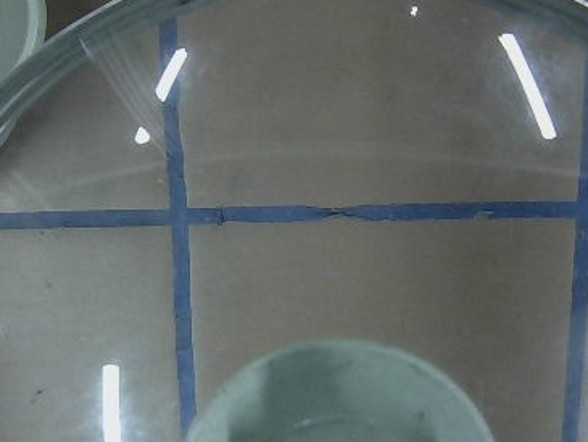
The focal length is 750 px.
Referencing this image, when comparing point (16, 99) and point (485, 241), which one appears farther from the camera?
point (485, 241)

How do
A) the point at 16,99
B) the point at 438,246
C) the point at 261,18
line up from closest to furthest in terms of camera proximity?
the point at 16,99 < the point at 261,18 < the point at 438,246

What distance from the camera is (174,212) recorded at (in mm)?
440

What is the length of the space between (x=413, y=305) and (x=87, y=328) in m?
0.195

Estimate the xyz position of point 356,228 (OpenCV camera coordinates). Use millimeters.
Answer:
(37, 4, 440)

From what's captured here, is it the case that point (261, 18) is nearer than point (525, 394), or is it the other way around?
point (261, 18)

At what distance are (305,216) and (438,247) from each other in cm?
8.1

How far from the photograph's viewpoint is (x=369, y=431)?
0.490 feet

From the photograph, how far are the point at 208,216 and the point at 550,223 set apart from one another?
199 mm

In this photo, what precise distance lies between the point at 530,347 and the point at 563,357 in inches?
0.81

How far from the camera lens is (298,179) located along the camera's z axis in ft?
1.429

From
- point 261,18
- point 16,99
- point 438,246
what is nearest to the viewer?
point 16,99

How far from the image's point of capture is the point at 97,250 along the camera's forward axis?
0.444 m

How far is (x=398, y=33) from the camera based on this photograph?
0.417 meters

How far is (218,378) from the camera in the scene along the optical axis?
18.01 inches

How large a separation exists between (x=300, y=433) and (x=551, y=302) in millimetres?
334

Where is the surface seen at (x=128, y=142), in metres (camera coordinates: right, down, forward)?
(-0.094, -0.044, 0.425)

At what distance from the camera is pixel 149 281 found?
1.467ft

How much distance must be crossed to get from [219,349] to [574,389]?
21.7cm

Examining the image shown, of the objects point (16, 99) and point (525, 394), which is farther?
point (525, 394)

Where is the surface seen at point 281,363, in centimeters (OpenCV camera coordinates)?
(-0.3, 3.1, 16.4)

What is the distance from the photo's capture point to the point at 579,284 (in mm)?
445

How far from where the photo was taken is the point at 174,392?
1.480 feet
